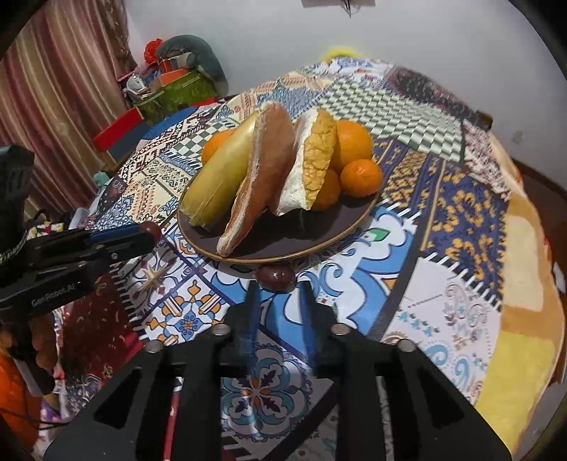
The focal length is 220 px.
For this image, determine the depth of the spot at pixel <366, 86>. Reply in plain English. The photo places the spot at pixel <366, 86> at a depth of 34.8 cm.
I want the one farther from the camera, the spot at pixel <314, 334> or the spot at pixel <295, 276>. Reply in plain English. Of the spot at pixel <314, 334> and the spot at pixel <295, 276>, the more remote from the camera is the spot at pixel <295, 276>.
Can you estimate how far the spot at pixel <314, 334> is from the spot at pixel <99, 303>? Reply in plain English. From the spot at pixel <99, 303> to the spot at pixel <314, 334> it is 21.6 cm.
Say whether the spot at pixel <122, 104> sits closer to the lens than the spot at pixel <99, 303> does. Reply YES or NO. NO
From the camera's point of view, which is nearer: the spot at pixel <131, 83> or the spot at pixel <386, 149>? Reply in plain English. Of the spot at pixel <131, 83> and the spot at pixel <386, 149>, nearest the camera position is the spot at pixel <386, 149>.
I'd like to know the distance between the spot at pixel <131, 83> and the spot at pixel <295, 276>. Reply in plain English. From the spot at pixel <131, 83> to the spot at pixel <295, 276> it is 205.3 cm.
